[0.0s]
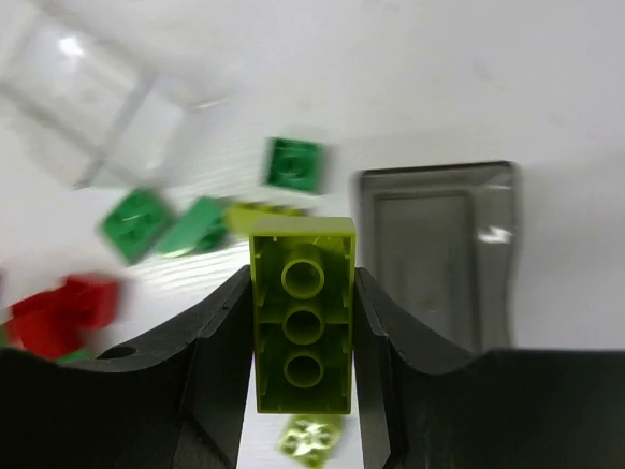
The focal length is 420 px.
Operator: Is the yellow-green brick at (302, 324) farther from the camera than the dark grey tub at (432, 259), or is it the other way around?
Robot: The dark grey tub
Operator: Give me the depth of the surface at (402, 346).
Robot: Around 0.079 metres
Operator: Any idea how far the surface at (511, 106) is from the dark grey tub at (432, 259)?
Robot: Around 0.110 metres
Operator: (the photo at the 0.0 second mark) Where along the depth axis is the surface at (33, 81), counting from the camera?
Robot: Around 0.317 metres
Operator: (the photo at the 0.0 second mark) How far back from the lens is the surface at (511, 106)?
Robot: Around 0.263 metres
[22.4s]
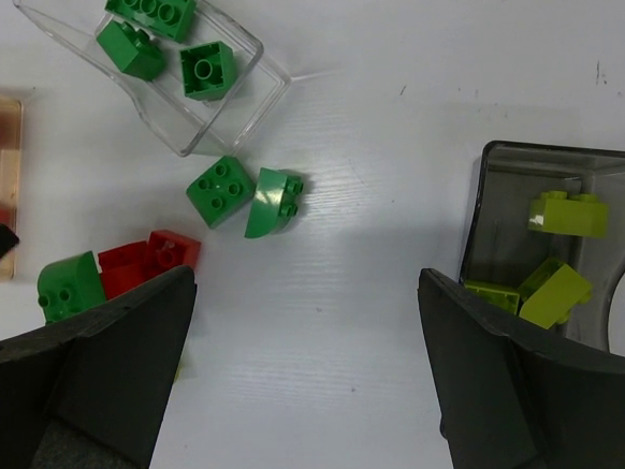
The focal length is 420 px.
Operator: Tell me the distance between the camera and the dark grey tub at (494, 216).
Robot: Around 0.267 metres
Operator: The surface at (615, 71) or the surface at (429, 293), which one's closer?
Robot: The surface at (429, 293)
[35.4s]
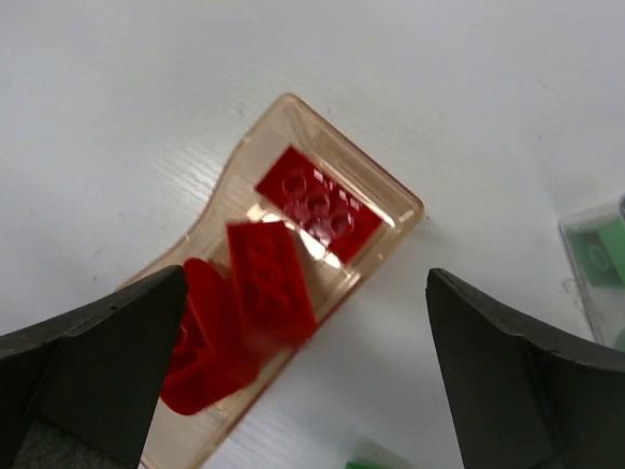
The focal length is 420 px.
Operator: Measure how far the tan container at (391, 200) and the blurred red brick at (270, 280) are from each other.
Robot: Around 0.067 metres
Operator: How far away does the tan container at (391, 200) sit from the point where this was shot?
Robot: Around 0.186 metres
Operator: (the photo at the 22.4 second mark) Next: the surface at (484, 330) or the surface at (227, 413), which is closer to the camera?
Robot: The surface at (484, 330)
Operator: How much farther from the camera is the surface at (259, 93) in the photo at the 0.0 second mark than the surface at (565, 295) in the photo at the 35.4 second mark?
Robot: 0.068 metres
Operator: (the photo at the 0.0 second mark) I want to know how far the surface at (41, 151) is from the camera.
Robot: Around 0.316 metres
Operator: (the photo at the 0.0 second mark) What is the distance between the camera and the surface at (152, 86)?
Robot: Around 0.302 metres
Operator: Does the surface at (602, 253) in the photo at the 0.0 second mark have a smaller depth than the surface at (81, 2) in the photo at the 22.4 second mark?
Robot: Yes
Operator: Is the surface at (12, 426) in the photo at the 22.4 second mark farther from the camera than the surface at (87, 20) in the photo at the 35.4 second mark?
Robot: No
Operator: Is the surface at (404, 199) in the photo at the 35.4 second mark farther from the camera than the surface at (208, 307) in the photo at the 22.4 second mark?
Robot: No
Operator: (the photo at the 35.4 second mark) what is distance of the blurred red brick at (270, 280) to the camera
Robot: Around 0.200 metres
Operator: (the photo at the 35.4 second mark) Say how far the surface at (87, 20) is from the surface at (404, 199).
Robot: Around 0.238 metres
